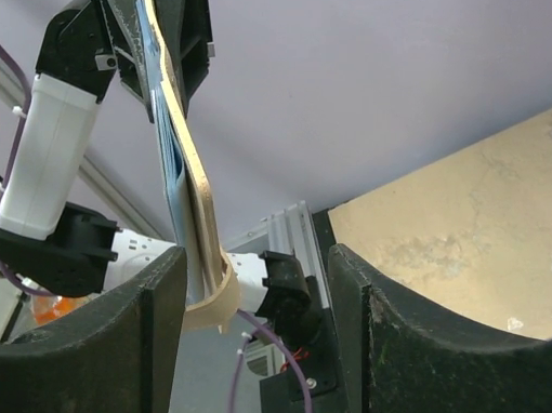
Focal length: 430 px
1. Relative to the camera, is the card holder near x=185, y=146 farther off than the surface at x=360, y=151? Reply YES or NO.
NO
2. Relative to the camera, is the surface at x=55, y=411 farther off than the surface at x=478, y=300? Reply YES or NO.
NO
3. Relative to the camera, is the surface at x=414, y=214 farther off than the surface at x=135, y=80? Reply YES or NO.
YES
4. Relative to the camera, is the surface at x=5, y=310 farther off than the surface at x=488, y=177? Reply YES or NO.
YES
